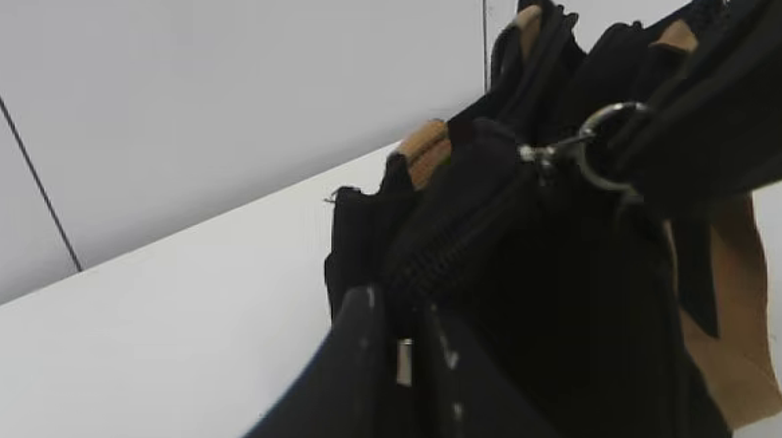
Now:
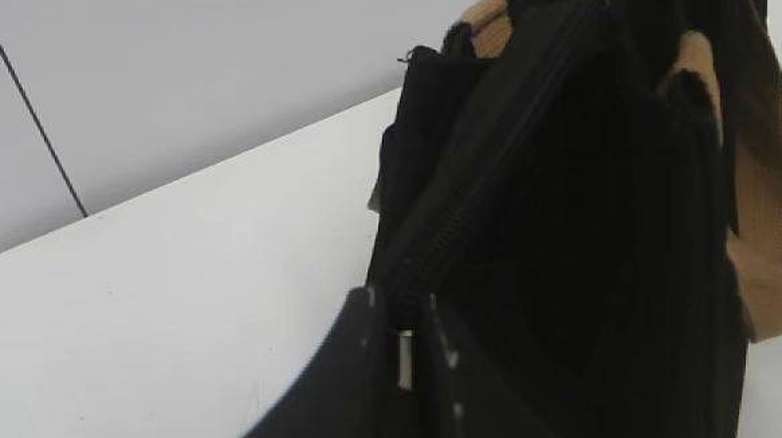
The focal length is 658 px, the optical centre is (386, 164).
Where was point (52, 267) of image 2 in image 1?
[44, 321]
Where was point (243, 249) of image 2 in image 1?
[233, 305]
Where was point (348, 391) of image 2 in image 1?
on the gripper
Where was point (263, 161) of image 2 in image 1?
[256, 215]
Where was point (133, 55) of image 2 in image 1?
[132, 112]
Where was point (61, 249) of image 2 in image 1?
[53, 303]
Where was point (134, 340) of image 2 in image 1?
[122, 397]
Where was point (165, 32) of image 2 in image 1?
[164, 91]
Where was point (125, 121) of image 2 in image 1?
[121, 175]
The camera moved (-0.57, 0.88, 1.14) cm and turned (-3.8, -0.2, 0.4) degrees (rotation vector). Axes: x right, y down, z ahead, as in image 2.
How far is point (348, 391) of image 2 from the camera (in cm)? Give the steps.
Match in image 1: it moves with the camera, so can't triangulate
Depth by eye ≈ 8.3 cm
